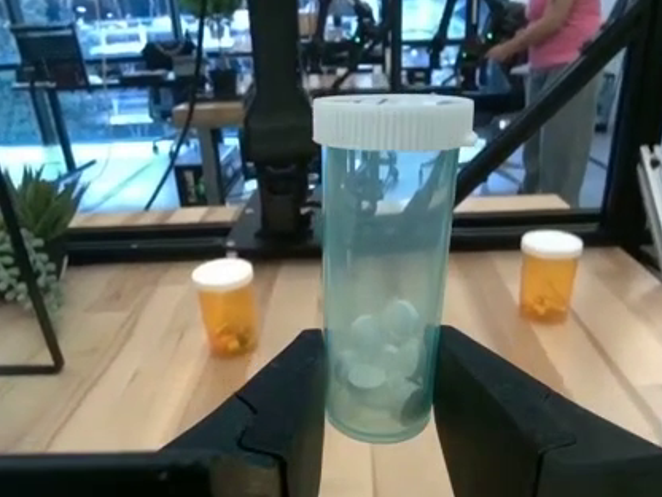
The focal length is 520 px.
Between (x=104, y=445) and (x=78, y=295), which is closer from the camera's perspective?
(x=104, y=445)

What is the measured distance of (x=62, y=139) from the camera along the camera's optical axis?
3.492 m

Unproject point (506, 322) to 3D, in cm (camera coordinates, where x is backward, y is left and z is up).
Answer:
(-42.4, -14.5, -6.1)

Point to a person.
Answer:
[560,35]

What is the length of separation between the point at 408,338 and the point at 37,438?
32.4 cm

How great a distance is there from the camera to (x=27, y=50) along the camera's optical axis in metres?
3.395

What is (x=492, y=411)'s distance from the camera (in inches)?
2.80

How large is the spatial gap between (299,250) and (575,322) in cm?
27.3

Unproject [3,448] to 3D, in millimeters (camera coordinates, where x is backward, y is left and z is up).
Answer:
(-316, 206, -126)

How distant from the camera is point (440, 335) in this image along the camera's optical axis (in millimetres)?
99

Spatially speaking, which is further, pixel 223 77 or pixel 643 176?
pixel 223 77

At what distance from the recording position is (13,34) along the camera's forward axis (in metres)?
3.357

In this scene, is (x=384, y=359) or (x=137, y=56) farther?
(x=137, y=56)

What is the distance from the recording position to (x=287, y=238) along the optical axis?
22.16 inches

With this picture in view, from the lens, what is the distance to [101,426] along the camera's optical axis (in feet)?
1.089

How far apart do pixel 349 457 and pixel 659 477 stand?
0.912ft

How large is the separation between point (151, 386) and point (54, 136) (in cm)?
382.5

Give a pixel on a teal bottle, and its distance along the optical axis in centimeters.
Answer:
(387, 274), 8.7 centimeters

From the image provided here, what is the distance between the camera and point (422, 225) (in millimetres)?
83
